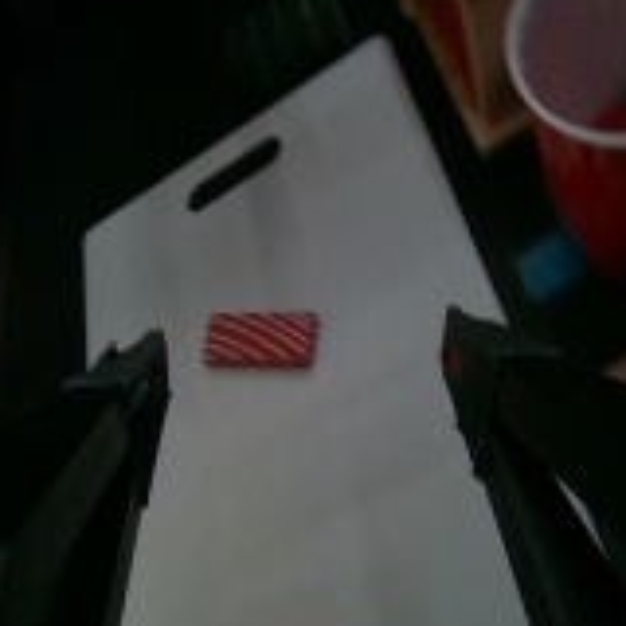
Need depth of the point at x=451, y=506 from the camera. Answer: 0.322 m
depth check: the point at x=541, y=295 vs the point at x=588, y=491, which is farther Answer: the point at x=541, y=295
From the viewpoint of this shot, is the point at x=526, y=557 under 0.2 m away? Answer: yes
i need the depth for the point at x=620, y=518 Answer: 0.087 m
